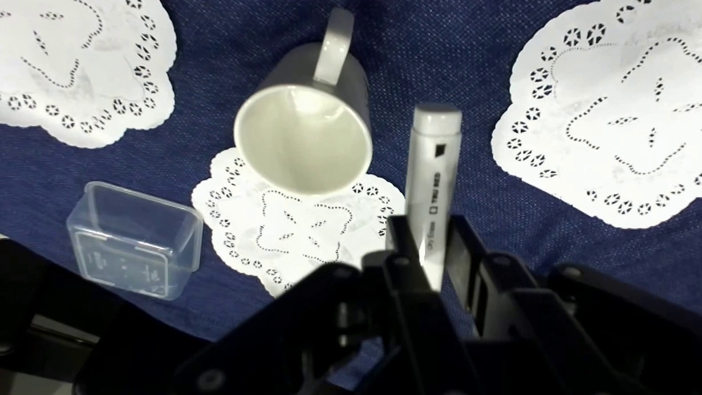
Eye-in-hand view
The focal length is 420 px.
Please verify whether the lens is less than 20 centimetres from point (56, 99). True or false?
=> False.
Give the depth of point (534, 9) relative to the camera. In centimeters, please. Roughly is fine. Write numbers in words.
=> Twenty-nine centimetres.
Estimate depth: point (180, 160). In centimeters, please. Roughly is fine. Write numbers in words.
=> Forty-three centimetres.
camera-to-point (218, 241) minus camera-to-point (397, 234) in centimeters? Roughly is fine. Write numbers in words.
=> Thirty-seven centimetres.
Which of the two, point (659, 53) or point (230, 160), is further from the camera?
=> Point (230, 160).
